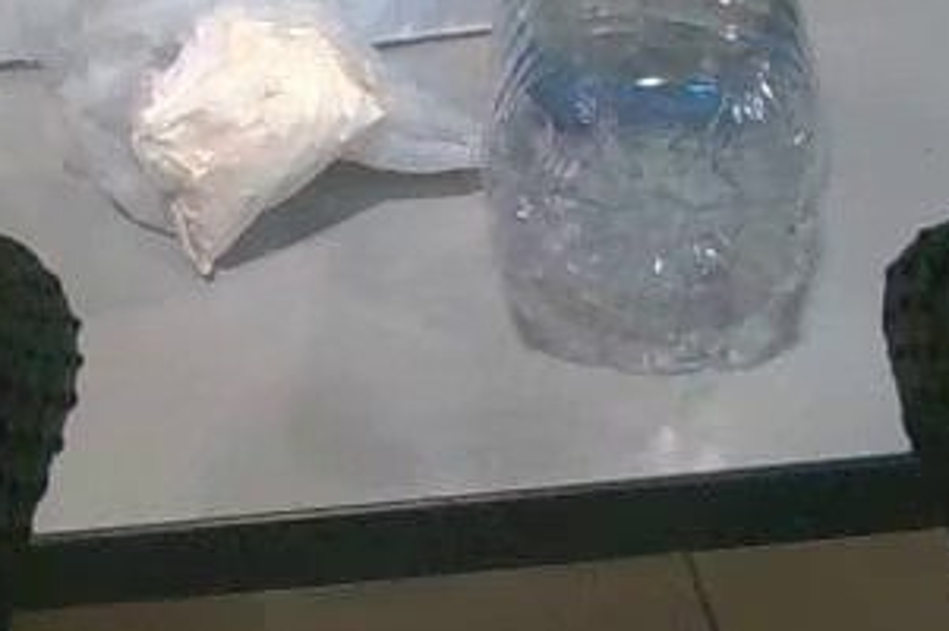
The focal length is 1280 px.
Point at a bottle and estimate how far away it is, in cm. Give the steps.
Pixel: (657, 168)
Endpoints: (499, 78), (815, 78)
Apparent span = 815 - 499 = 316 px
Real span ≈ 4.8 cm
Distance from the camera = focal length × real span / apparent span = 1280 × 4.8 / 316 = 19.4 cm
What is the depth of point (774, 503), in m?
0.185
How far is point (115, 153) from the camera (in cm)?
23.7
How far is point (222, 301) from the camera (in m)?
0.223
